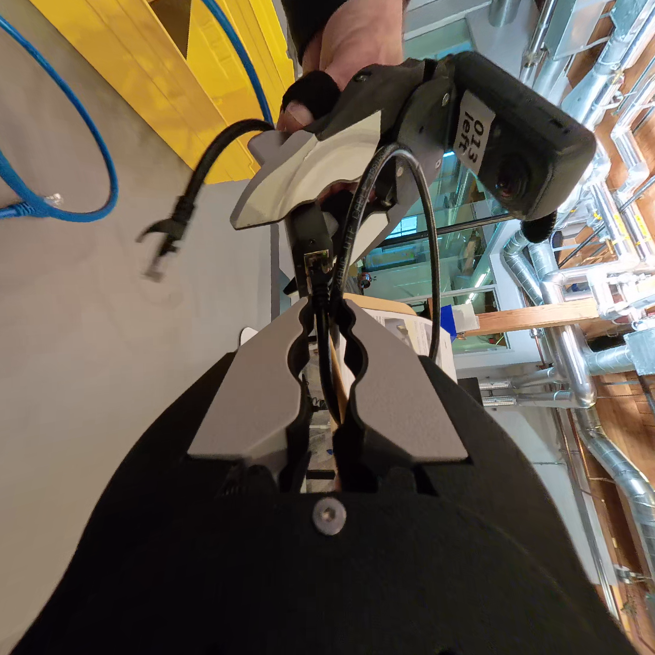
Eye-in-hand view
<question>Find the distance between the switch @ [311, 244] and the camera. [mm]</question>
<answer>~138 mm</answer>
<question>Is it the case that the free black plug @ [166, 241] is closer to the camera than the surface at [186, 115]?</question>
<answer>yes</answer>
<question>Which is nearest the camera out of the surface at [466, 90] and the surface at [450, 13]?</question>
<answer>the surface at [466, 90]</answer>
